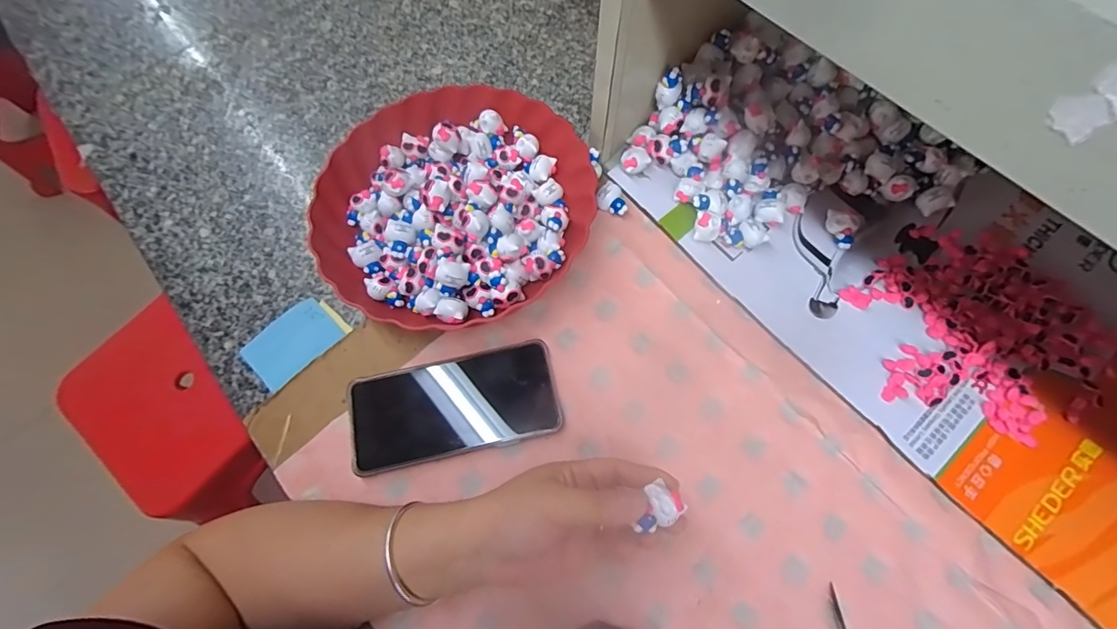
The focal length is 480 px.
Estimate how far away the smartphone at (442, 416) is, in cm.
39.4
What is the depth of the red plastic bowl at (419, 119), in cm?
43.7
